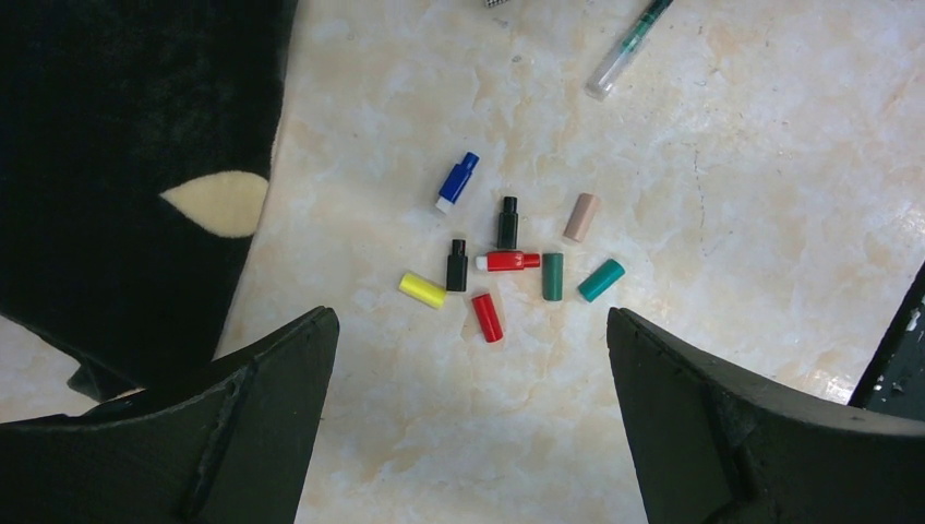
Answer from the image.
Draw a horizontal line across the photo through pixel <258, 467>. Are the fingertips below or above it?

Above

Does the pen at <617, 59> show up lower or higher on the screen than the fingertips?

Higher

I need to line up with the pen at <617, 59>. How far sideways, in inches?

Right 3.7 in

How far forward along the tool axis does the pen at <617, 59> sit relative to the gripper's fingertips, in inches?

8.2 in

